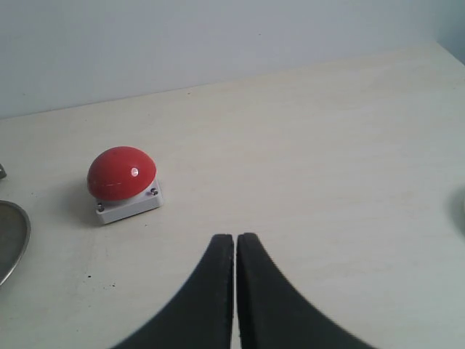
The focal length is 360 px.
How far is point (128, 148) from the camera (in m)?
0.478
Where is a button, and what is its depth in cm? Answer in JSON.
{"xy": [120, 173], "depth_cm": 44.5}
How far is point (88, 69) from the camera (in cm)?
66.4
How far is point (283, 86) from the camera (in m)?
0.660
